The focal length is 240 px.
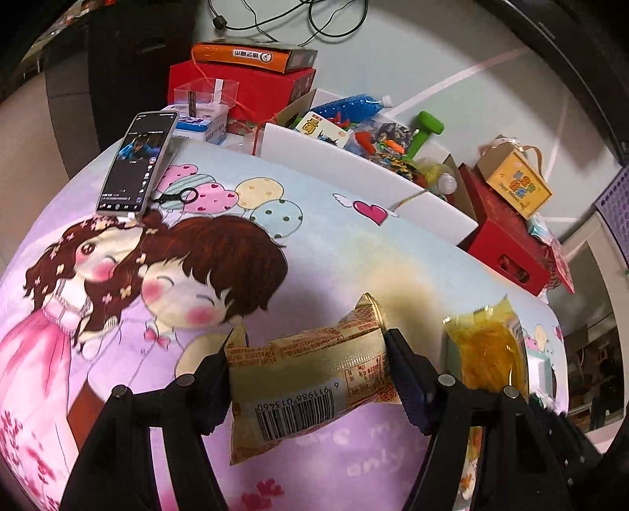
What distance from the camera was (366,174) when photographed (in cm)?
35.5

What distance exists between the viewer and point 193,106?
326 millimetres

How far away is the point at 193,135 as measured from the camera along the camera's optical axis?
1.146 ft

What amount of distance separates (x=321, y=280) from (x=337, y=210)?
11.2 centimetres

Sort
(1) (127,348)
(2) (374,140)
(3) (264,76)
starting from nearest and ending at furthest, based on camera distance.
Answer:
(1) (127,348)
(3) (264,76)
(2) (374,140)

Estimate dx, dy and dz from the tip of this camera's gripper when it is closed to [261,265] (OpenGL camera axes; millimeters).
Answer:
(-52, 39, -110)

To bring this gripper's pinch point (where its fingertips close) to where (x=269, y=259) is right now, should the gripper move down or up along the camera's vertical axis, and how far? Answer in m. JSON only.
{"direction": "up", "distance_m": 0.046}

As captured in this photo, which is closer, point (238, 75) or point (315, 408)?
point (315, 408)

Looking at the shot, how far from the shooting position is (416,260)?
31.5cm

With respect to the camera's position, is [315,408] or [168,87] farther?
[168,87]

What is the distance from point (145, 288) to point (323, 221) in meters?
0.217

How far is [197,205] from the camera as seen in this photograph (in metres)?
0.257

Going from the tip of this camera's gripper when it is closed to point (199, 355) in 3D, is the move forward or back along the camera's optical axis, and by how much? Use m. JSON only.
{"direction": "forward", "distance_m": 0.046}

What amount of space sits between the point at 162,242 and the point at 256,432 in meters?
0.218

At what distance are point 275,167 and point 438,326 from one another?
0.313m

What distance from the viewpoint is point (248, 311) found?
21.3cm

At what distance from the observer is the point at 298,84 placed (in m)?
0.396

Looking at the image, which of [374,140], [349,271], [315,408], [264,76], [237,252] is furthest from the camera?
[374,140]

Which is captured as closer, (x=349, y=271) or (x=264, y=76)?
(x=349, y=271)

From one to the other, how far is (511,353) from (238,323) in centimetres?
21.3

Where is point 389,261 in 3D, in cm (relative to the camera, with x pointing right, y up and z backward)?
(9.6, 1.1, -29.5)

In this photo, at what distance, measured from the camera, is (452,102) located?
428 mm

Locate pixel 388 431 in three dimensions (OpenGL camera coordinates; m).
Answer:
(0.072, -0.154, -0.187)

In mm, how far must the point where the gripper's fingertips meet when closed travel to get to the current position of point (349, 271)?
149

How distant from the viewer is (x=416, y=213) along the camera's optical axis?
382 millimetres

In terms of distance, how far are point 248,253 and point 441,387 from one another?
21.5 centimetres

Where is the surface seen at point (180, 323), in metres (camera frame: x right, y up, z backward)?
(-0.115, -0.046, -0.184)
